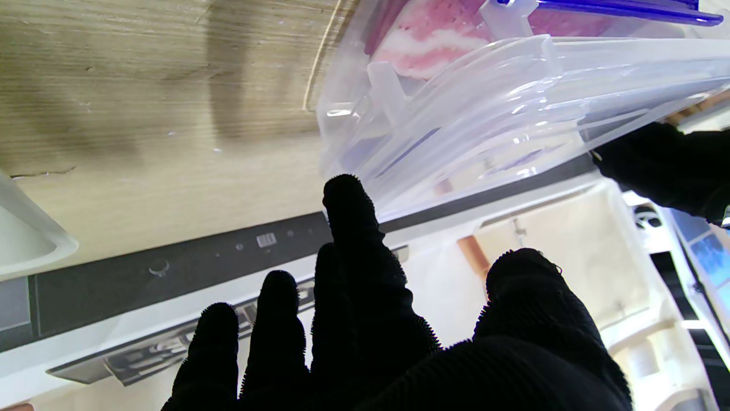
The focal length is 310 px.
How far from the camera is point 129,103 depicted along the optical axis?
14.5 cm

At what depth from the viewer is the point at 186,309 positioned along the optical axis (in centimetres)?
38.7

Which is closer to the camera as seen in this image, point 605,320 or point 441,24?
point 441,24

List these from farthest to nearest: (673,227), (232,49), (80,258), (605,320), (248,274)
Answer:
(673,227)
(605,320)
(248,274)
(80,258)
(232,49)

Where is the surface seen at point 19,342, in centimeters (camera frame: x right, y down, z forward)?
(-34.7, 14.1, 31.6)

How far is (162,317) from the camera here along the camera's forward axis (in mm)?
374

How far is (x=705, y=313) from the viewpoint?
41.83 inches

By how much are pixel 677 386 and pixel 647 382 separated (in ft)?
0.355

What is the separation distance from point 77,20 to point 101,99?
4.3cm

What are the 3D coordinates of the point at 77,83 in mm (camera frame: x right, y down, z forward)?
(-112, -50, 124)

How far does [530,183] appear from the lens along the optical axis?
0.755m

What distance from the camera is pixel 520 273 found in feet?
0.251

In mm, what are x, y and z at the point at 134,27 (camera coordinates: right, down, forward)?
(-78, -64, 110)

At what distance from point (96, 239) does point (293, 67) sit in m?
0.287

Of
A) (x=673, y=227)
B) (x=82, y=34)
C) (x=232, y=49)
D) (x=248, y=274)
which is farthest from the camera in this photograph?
(x=673, y=227)

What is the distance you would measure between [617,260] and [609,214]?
4.70 inches

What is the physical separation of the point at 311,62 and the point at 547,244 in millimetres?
752

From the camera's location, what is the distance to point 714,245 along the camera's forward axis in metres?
1.115

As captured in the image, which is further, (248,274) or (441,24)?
(248,274)

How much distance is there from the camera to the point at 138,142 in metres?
0.175

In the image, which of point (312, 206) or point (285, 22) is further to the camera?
point (312, 206)

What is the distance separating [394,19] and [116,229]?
1.037 feet

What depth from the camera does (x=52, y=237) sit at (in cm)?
16.0
